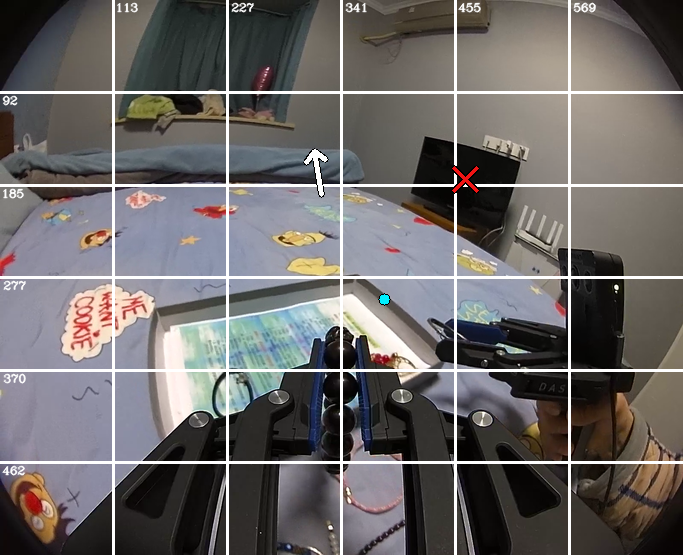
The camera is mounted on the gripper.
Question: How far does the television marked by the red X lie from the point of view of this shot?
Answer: approx. 140.2 centimeters

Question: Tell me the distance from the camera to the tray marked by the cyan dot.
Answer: approx. 36.2 centimeters

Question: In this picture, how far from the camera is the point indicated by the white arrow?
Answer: approx. 118.8 centimeters

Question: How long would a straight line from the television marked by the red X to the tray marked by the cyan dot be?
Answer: approx. 141.5 centimeters

